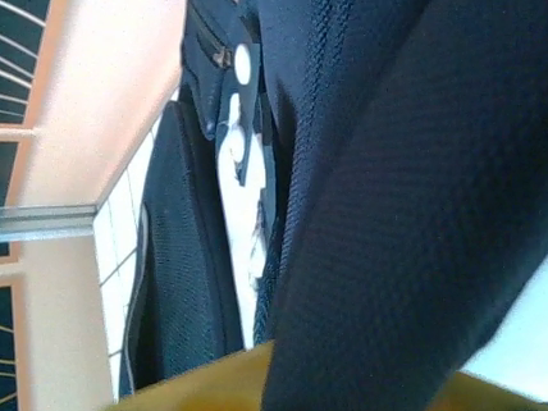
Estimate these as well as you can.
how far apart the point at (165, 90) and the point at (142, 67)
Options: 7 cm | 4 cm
4 cm
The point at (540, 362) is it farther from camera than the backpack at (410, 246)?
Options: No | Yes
Yes
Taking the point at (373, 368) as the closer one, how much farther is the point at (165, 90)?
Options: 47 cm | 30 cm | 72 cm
47 cm
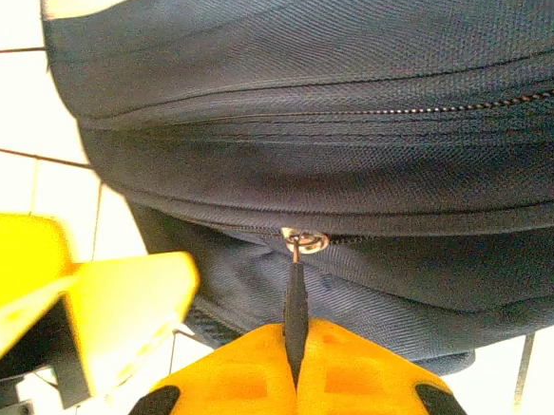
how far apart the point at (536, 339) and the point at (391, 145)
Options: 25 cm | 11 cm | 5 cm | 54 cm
11 cm
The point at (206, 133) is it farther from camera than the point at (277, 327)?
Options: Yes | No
Yes
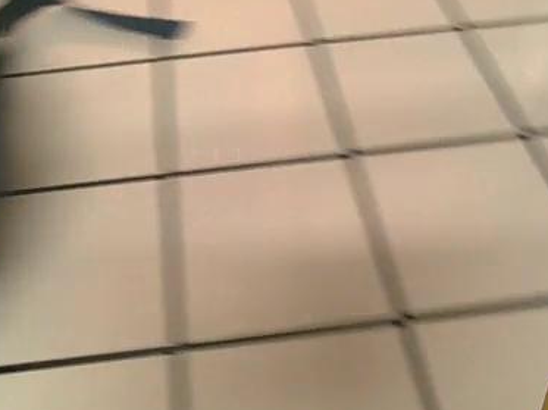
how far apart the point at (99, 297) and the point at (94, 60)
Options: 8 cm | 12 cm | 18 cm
18 cm
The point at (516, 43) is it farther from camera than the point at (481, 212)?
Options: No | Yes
Yes
